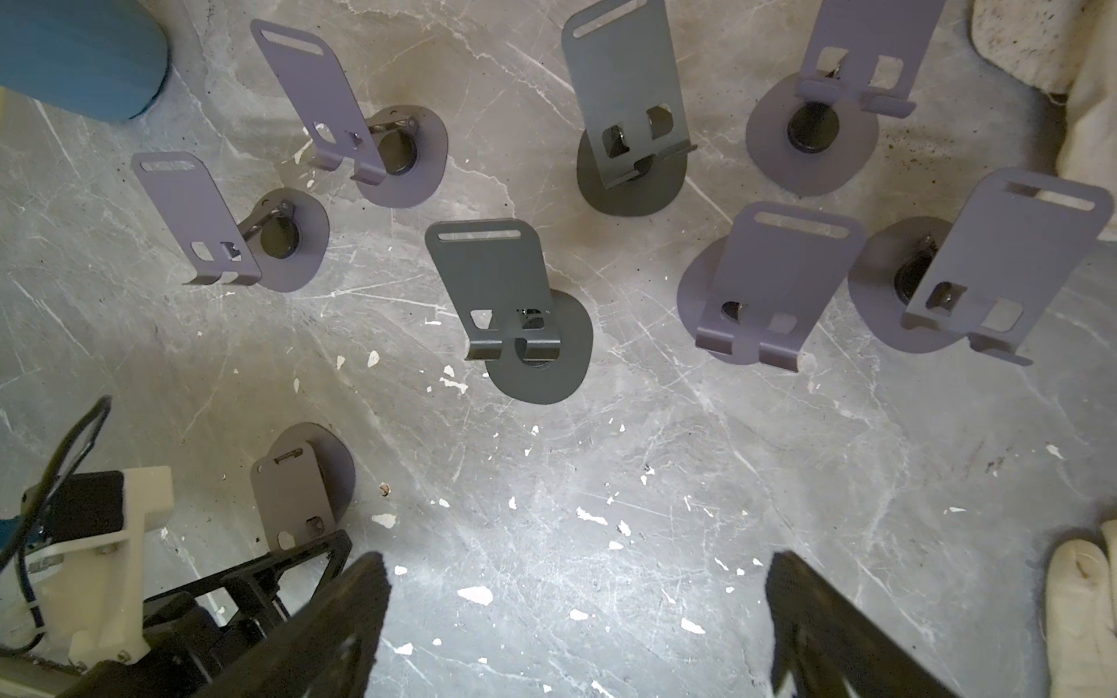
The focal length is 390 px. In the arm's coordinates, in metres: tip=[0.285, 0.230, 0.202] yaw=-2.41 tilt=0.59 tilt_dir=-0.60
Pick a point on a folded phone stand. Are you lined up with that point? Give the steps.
Folded phone stand: pixel (292, 495)
Where the gripper would land: (614, 455)
Gap right in the image ~ -0.238 m
Gap up in the image ~ -0.029 m
Image right, in the arm's axes = (cos(yaw), sin(yaw)) = (cos(-2.41), sin(-2.41)) = (-0.744, -0.668)
Image up, in the arm's axes = (-sin(yaw), cos(yaw)) = (0.668, -0.744)
Move = gap right * image right + gap up * image up = -0.238 * (-0.744, -0.668) + (-0.029) * (0.668, -0.744) = (0.158, 0.181) m
Goal = tip + move = (0.285, 0.230) + (0.158, 0.181) = (0.443, 0.411) m
Distance to move = sqrt(0.158**2 + 0.181**2) = 0.240 m
Lined up (within 0.02 m)? 0.240 >= 0.02, so no
